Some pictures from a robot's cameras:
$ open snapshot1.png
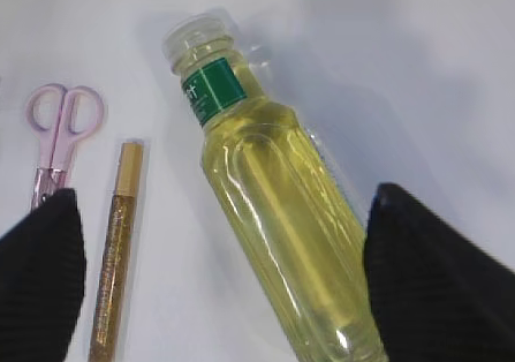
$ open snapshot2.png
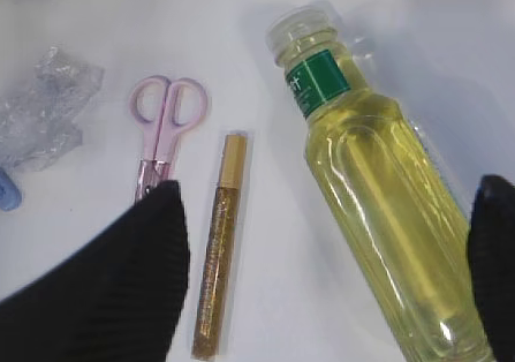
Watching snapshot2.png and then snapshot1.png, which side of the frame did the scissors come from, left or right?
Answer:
right
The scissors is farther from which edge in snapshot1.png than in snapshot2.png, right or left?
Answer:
right
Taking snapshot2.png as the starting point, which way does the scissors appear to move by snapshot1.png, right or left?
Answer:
left
